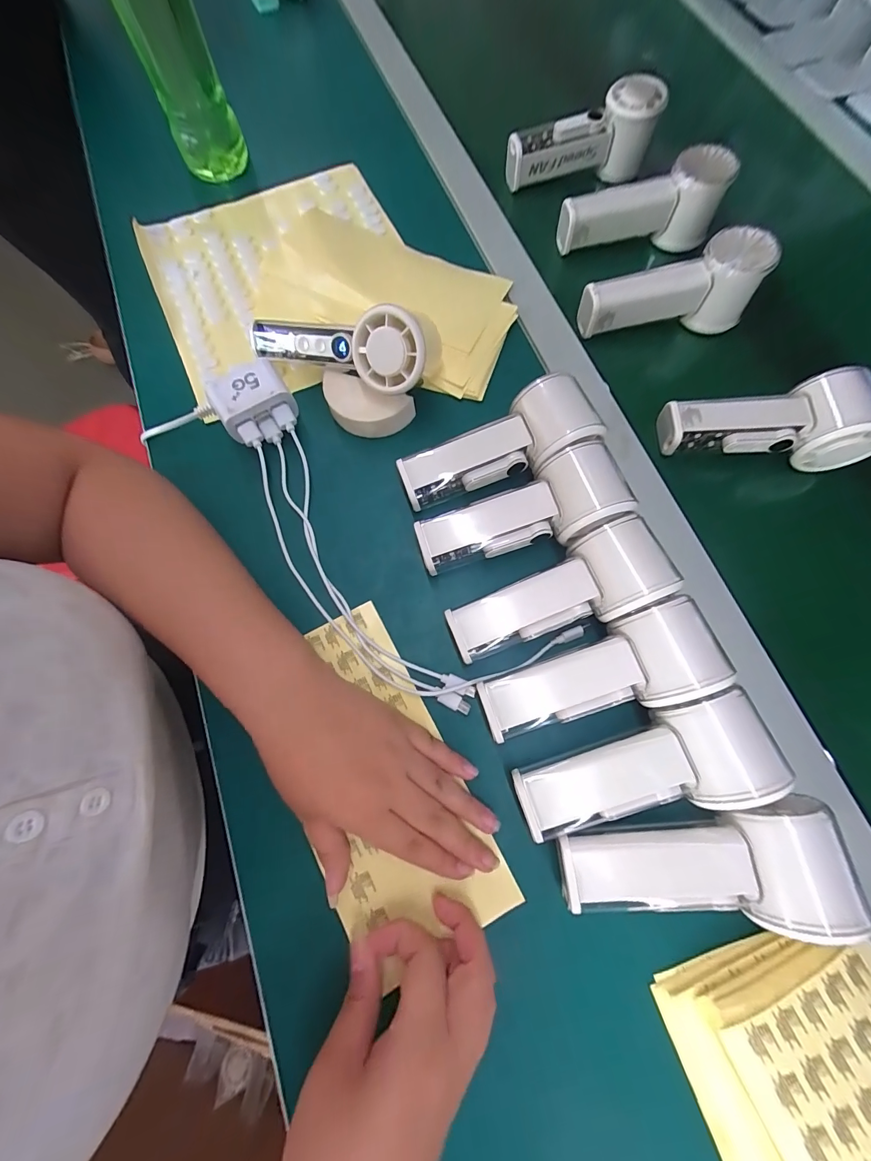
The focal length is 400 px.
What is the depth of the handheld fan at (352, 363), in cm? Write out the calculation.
Endpoints: (256, 352), (428, 352)
Real size ≈ 13.6 cm
Apparent size = 428 - 256 = 172 px
Depth = focal length × real size / apparent size = 400 × 13.6 / 172 = 31.6 cm
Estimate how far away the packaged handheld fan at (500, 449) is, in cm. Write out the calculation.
Endpoints: (405, 492), (588, 400)
Real size ≈ 15.5 cm
Apparent size = √((588 - 405)² + (492 - 400)²) = 205 px
Depth = focal length × real size / apparent size = 400 × 15.5 / 205 = 30.2 cm
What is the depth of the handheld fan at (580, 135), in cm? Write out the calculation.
Endpoints: (506, 184), (668, 101)
Real size ≈ 18.5 cm
Apparent size = √((668 - 506)² + (184 - 101)²) = 182 px
Depth = focal length × real size / apparent size = 400 × 18.5 / 182 = 40.7 cm
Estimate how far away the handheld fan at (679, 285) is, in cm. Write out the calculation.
Endpoints: (581, 338), (781, 255)
Real size ≈ 18.8 cm
Apparent size = √((781 - 581)² + (338 - 255)²) = 217 px
Depth = focal length × real size / apparent size = 400 × 18.8 / 217 = 34.7 cm
